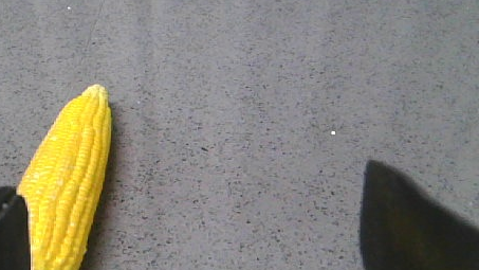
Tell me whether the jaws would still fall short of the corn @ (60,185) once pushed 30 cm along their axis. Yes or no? no
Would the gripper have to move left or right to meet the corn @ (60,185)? Compared with the jaws, the corn @ (60,185) is off to the left.
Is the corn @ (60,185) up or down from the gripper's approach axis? For pointing at the corn @ (60,185), the required vertical shift in the gripper's frame is down.
